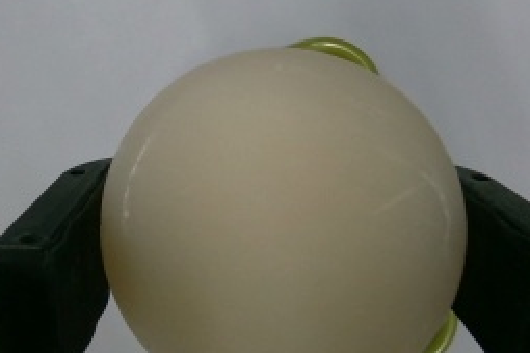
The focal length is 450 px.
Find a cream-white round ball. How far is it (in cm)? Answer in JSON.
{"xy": [283, 210], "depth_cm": 7.2}
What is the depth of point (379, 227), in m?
0.073
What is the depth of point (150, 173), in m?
0.075
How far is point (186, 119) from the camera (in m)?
0.075
